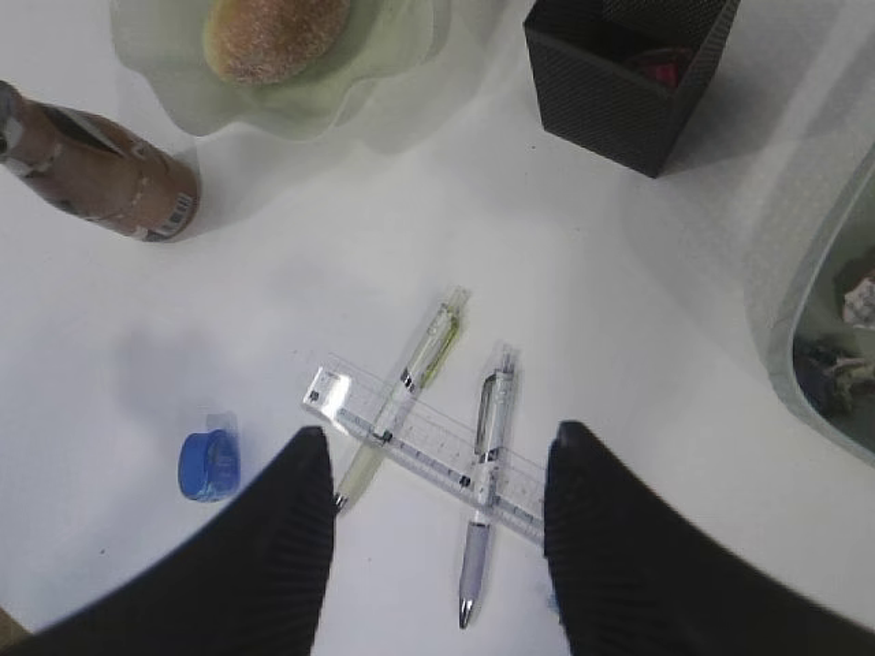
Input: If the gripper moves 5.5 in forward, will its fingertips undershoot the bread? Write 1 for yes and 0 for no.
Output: 1
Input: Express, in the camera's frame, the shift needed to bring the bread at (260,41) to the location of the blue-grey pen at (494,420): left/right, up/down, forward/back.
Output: Right: 5.2 in, down: 8.4 in, back: 0.8 in
